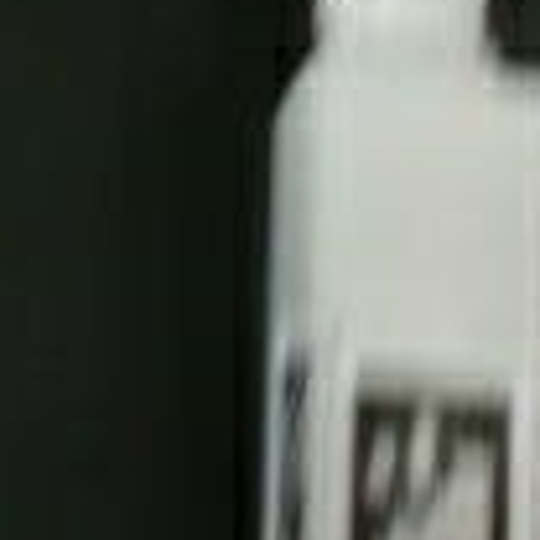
What distance is the leg at (423, 298) from the camera at? Answer in a sentence. I'd say 9.4 centimeters.
Measure the spot at (23, 205) to the leg at (423, 298), straight line. Tell me briefly. Approximately 5.7 centimeters.
Work out how far the spot at (225, 210) is from the camera's viewpoint. Tell me briefly. Approximately 12.1 centimeters.
distance from the spot at (12, 485) to the spot at (521, 433)? Tell me briefly. 6.8 centimeters
What's the distance from my viewpoint to the spot at (521, 433)? Tell me briefly. Approximately 9.6 centimeters.
From this vantage point, how far off is the spot at (23, 205)? Answer in a sentence. It's roughly 11.6 centimeters from the lens.
Work out how far the spot at (90, 147) is from the spot at (532, 246). Tell me briefly. About 6.1 centimeters.
Please give distance of the spot at (225, 210) from the spot at (288, 495). Tell me briefly. Estimated: 2.6 centimeters.
